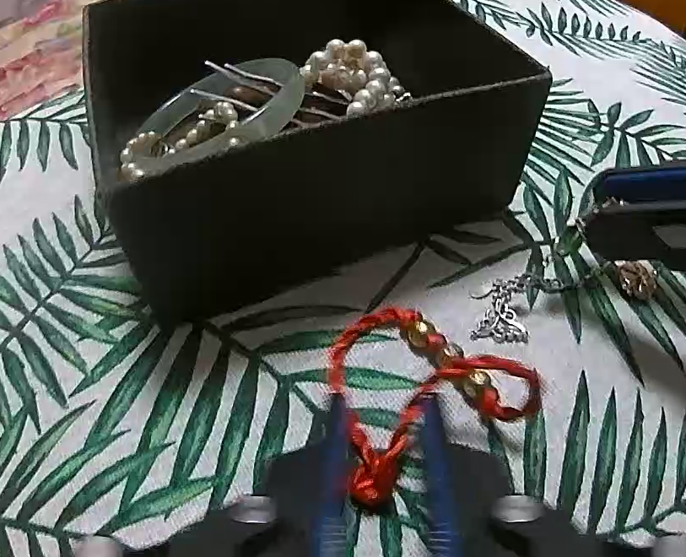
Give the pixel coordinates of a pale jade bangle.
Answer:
(217, 111)

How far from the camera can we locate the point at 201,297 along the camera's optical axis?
14.2cm

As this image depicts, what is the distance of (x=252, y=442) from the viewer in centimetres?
12.9

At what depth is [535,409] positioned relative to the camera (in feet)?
0.441

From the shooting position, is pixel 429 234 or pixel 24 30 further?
pixel 24 30

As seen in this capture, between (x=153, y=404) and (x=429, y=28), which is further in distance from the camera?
(x=429, y=28)

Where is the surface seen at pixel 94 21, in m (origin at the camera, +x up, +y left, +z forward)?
(0.100, 0.099, 0.169)

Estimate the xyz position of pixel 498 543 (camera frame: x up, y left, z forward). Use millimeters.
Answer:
(-41, -23, 70)

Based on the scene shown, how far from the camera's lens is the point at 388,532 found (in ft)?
0.378

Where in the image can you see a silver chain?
(500, 310)

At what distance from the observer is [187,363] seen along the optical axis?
14.2 centimetres

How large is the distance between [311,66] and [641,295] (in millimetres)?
147

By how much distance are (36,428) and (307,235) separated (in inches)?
3.85

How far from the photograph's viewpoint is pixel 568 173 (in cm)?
19.6

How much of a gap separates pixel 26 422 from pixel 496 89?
0.539 feet

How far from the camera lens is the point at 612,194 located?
0.145 meters

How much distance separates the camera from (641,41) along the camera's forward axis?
0.958ft

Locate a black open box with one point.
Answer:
(320, 205)

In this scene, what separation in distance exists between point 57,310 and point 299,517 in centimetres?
11.4

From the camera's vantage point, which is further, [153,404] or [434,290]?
[434,290]
